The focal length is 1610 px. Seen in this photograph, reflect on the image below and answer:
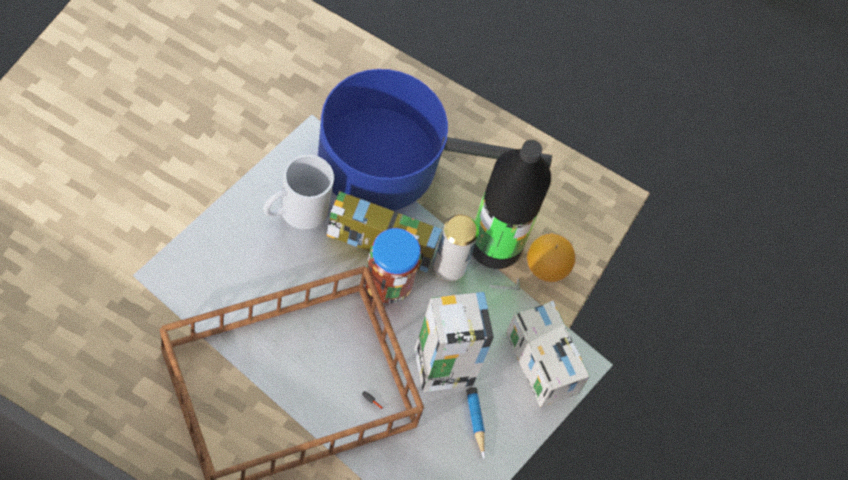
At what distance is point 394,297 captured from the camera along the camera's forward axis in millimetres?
2478

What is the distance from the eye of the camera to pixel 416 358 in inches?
97.04

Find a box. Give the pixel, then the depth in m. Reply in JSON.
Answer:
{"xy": [374, 220], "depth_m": 2.469}

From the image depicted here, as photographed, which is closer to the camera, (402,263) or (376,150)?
(402,263)

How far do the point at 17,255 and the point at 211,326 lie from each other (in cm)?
31.7

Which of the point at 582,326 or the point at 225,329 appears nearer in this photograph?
the point at 225,329

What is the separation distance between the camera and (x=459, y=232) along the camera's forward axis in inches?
95.33

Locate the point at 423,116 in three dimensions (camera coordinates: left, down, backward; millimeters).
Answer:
(1, -201, -2615)

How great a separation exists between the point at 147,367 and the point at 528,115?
1.474 m

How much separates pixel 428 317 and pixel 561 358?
0.226m

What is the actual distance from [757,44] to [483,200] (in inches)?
62.85

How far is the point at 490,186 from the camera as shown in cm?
238.0

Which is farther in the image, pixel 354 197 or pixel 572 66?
pixel 572 66

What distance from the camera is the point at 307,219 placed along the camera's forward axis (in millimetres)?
2511

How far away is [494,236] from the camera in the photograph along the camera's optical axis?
2460 mm

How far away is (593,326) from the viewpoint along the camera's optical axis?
135.00 inches

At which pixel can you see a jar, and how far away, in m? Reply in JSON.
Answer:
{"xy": [394, 264], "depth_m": 2.400}

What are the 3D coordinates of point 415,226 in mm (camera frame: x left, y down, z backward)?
(13, -21, -2474)

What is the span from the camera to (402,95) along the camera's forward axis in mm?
2607
